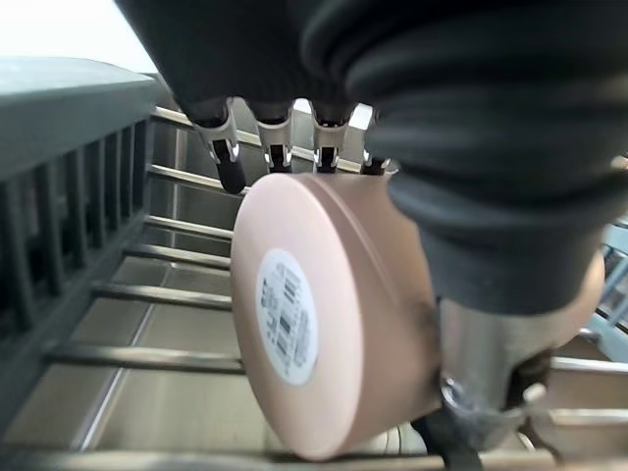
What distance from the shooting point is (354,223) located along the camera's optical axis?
0.09m

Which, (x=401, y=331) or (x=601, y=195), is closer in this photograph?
(x=601, y=195)

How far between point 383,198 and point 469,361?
5.1 cm

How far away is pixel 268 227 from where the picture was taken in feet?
0.37

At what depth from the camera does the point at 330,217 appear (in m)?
0.09

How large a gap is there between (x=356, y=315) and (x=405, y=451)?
68 mm

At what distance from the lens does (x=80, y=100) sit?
110 millimetres

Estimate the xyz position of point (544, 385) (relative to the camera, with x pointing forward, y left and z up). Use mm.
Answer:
(78, -56, -33)

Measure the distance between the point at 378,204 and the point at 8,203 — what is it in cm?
10.8

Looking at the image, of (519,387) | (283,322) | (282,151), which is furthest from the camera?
(282,151)

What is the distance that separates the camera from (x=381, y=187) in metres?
0.10

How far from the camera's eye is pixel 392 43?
49mm

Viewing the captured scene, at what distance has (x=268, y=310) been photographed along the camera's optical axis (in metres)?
0.12

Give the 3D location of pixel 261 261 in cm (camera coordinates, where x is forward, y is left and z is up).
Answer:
(11.7, 2.3, -0.3)

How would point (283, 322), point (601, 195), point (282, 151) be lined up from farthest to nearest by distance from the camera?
point (282, 151), point (283, 322), point (601, 195)

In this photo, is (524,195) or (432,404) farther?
(432,404)

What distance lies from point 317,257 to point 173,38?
6.1 centimetres

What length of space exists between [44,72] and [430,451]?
0.19m

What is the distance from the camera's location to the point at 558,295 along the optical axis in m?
0.06

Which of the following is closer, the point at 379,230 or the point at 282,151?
the point at 379,230

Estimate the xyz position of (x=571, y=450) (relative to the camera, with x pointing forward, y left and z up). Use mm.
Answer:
(141, -116, -91)

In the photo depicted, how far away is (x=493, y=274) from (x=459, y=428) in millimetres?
59

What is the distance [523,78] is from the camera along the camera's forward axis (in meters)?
0.04
